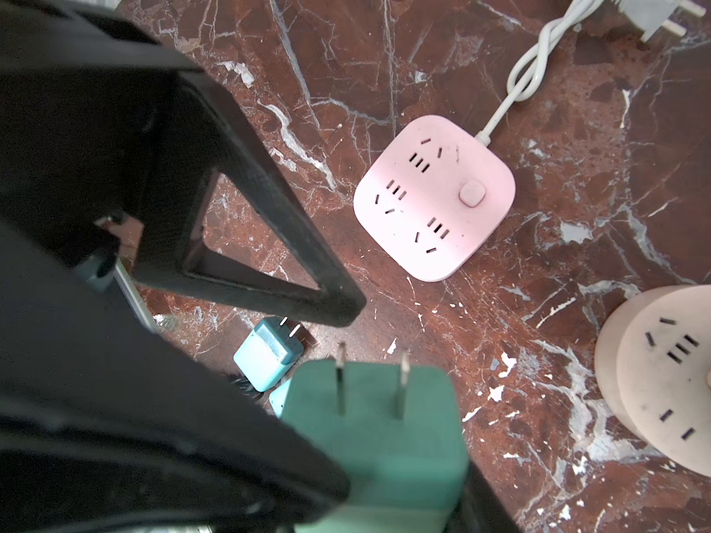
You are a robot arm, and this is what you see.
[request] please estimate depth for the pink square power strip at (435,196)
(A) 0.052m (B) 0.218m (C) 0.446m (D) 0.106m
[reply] (B) 0.218m
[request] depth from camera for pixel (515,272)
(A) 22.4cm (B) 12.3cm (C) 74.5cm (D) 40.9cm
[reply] (A) 22.4cm
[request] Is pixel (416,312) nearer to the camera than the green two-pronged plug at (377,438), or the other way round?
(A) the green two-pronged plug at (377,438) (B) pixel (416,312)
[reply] (A) the green two-pronged plug at (377,438)
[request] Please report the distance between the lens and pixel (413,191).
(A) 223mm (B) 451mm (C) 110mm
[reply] (A) 223mm
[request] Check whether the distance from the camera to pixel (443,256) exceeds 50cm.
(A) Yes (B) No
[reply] (B) No
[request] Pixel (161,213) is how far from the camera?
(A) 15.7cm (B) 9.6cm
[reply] (B) 9.6cm
